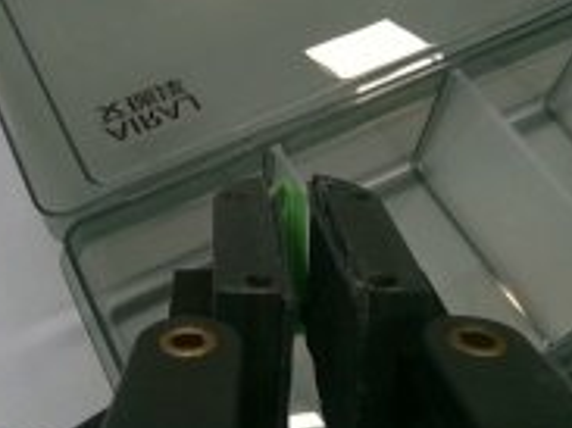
The vector from the point at 35,54 to the lid at pixel 307,10 has a length of 8.7 centimetres.
The point at 439,157 is at a depth of 18.4 centimetres.
The real-world distance between the point at 32,114 and the point at 395,210 is approximately 10.4 centimetres.
